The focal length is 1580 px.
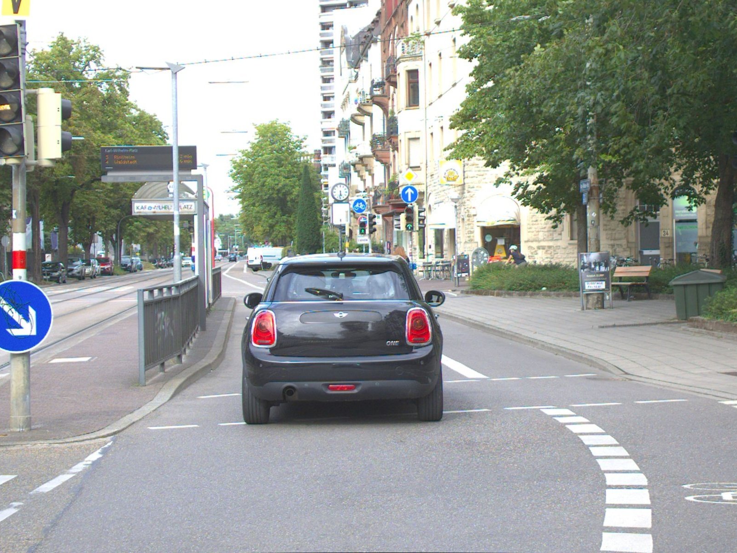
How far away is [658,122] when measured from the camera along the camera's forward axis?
29.1 meters

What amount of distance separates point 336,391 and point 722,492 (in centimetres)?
376

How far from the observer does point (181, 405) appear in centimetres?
1548

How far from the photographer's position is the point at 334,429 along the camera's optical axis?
13026 mm

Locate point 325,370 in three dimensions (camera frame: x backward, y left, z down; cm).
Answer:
(-1234, 34, 73)

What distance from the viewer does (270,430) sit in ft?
42.3

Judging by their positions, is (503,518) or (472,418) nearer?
(503,518)

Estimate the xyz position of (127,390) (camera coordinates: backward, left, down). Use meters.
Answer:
(-16.38, 2.50, 1.18)

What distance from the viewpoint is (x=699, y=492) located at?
9609mm

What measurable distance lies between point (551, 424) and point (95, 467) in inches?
159

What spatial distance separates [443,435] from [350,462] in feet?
5.68

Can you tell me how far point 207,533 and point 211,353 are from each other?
12906mm

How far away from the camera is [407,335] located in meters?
12.5

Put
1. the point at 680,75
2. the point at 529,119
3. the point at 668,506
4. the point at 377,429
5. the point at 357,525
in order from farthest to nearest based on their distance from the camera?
the point at 529,119
the point at 680,75
the point at 377,429
the point at 668,506
the point at 357,525

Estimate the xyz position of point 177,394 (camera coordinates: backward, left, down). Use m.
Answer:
(-16.27, 1.96, 1.21)

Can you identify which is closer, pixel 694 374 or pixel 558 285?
pixel 694 374

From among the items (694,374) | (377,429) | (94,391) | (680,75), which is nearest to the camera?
(377,429)

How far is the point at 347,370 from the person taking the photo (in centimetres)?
1241

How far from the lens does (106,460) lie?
448 inches

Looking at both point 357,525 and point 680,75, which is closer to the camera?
point 357,525

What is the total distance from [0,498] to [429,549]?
3123mm

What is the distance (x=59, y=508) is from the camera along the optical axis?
939cm

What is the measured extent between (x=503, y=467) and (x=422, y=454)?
870 mm
